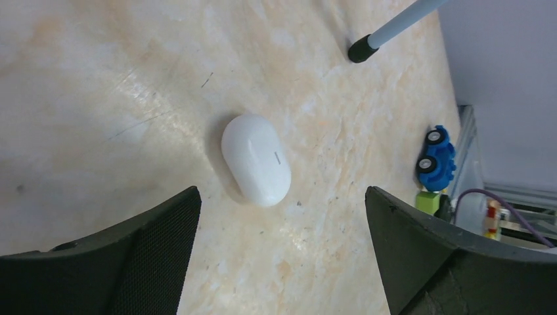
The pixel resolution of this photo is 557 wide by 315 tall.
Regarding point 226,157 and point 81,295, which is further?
point 226,157

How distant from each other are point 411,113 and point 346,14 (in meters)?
0.190

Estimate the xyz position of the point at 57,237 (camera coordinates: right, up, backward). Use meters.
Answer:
(-0.104, -0.037, -0.130)

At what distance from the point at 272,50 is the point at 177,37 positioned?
2.81 inches

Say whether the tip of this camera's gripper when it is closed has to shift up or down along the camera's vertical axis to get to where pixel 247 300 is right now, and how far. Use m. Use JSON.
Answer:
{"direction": "down", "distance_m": 0.091}

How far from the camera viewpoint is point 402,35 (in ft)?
1.148

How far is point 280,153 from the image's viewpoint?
0.193m

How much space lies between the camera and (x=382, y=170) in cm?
34.9

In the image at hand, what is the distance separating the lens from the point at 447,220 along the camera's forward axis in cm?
52.0

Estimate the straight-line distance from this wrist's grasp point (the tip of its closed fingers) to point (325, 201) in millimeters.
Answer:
133

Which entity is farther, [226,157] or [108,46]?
[226,157]

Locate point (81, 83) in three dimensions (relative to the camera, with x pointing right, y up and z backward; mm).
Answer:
(-93, 34, -130)

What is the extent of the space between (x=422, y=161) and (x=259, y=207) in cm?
30.6

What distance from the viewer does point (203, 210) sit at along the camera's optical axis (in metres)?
0.182

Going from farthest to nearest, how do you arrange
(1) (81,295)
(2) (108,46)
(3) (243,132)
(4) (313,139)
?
(4) (313,139), (3) (243,132), (2) (108,46), (1) (81,295)

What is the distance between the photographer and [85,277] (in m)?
0.063

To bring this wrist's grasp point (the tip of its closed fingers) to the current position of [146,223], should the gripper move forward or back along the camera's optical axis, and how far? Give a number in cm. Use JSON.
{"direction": "back", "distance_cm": 5.6}

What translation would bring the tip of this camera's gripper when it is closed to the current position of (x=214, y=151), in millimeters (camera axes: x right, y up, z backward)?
(-44, 23, -33)

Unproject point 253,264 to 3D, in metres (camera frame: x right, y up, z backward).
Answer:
(-0.023, -0.082, -0.217)

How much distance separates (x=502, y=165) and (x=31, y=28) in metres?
0.845

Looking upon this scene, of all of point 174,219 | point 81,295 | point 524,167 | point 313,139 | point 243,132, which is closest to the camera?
point 81,295

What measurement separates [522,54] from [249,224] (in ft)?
1.731

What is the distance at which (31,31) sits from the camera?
0.382 ft

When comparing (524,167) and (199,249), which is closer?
(199,249)

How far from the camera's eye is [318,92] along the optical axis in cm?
24.8

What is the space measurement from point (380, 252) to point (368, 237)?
233 millimetres

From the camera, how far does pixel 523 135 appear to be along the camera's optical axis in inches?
22.78
